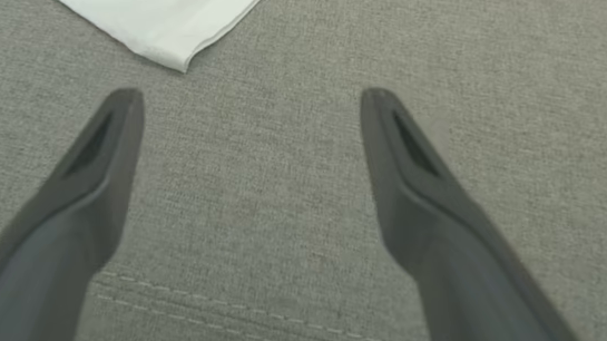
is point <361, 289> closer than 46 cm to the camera yes
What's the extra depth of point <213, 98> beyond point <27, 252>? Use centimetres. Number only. 15
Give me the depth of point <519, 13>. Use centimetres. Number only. 27
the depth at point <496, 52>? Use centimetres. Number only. 26
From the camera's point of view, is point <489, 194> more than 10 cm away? yes
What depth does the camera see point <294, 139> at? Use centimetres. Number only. 22
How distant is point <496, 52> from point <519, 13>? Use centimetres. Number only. 3
